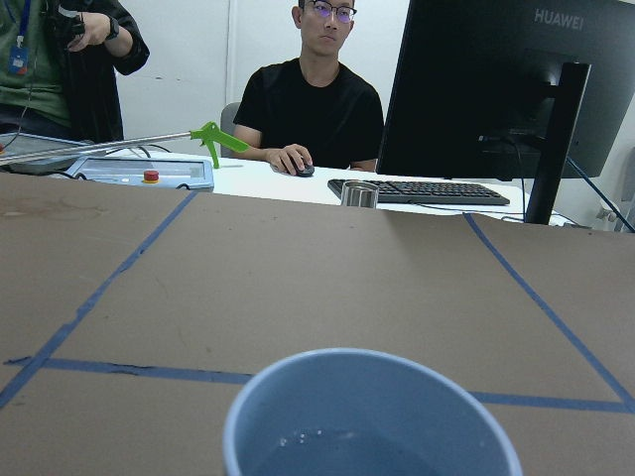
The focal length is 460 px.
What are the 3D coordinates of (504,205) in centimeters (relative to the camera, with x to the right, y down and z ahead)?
(46.8, -7.7, 115.6)

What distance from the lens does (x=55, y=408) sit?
25.8 centimetres

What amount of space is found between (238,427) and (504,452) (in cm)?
7.5

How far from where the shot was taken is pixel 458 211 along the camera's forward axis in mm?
1058

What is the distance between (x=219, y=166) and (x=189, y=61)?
1.393 m

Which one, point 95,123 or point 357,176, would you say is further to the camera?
point 95,123

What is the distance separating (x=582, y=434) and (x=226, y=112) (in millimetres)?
1587

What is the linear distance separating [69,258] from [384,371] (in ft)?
1.238

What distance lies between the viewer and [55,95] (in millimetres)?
1476

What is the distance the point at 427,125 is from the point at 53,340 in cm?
59.1

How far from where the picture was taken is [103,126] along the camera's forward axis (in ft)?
5.290

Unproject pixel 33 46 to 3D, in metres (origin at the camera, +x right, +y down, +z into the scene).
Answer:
(-0.903, -0.603, 1.443)

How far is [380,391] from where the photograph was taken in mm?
159

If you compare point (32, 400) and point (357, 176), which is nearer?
point (32, 400)

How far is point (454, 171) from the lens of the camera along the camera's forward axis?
0.776 meters

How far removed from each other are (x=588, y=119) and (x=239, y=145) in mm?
811

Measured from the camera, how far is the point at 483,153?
0.778 m

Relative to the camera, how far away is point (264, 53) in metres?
2.384

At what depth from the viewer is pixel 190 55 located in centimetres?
235.7

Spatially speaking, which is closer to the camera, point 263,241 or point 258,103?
point 263,241

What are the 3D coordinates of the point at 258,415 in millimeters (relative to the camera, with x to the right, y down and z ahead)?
(-19, 56, 145)

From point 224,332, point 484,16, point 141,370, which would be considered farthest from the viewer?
point 484,16

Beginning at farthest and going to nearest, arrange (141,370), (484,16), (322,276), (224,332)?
(484,16)
(322,276)
(224,332)
(141,370)
